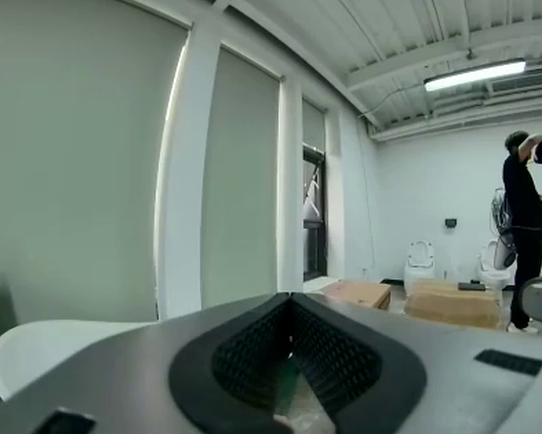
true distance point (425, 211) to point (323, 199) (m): 1.79
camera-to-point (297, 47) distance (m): 1.56
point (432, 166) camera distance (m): 2.68
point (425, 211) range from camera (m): 2.78
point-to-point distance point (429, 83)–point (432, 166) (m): 1.52
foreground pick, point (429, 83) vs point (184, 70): point (184, 70)
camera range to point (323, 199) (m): 2.51
